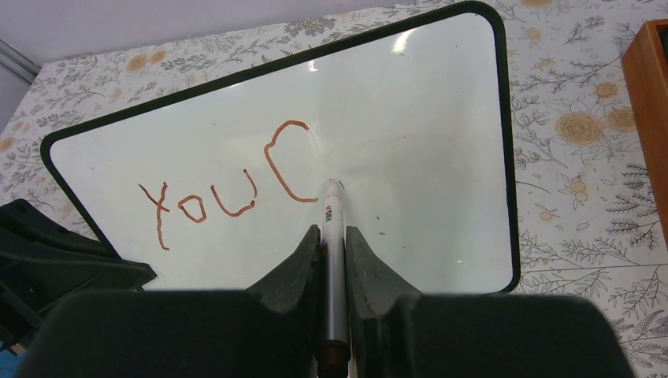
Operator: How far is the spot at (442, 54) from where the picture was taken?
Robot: 19.0 centimeters
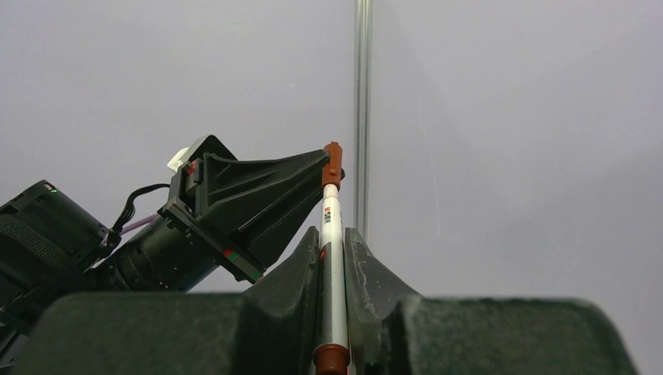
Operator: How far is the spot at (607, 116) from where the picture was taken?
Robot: 56.3 centimeters
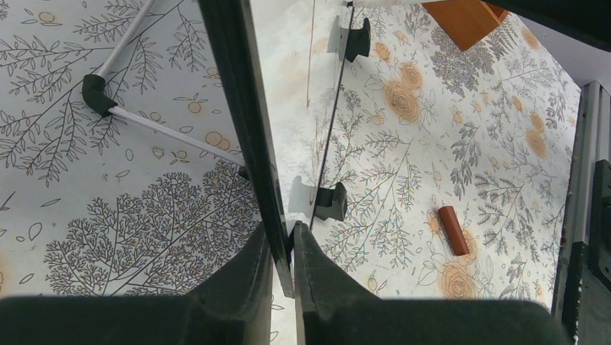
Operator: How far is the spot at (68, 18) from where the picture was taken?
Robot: 21.3 centimeters
